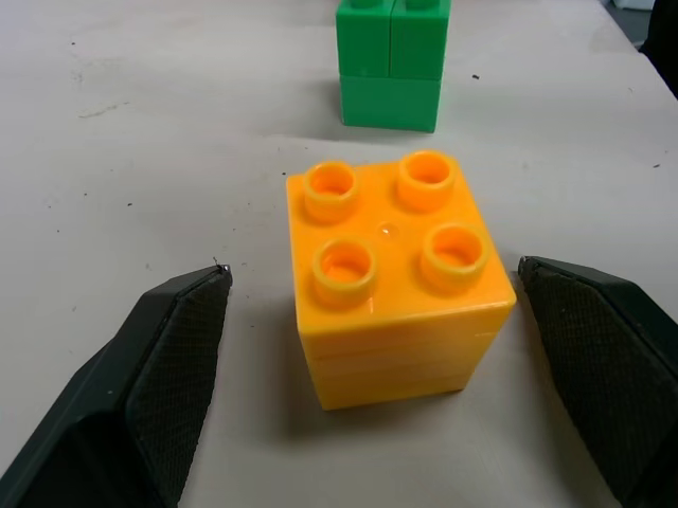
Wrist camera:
(1) how far past the surface at column 226, row 395 is the surface at column 334, row 140, depth-wise
A rough figure will do. Say it as you would aloud.
Solution: five centimetres
(2) Distance to the surface at column 283, row 153 exceeds distance to the surface at column 155, row 346 by how much? A rough figure will do. Say it as you would aloud.
Solution: six centimetres
(3) For this image, determine the depth of the surface at column 462, row 254. A rough figure will do. Say it as you would aloud.
Solution: seven centimetres
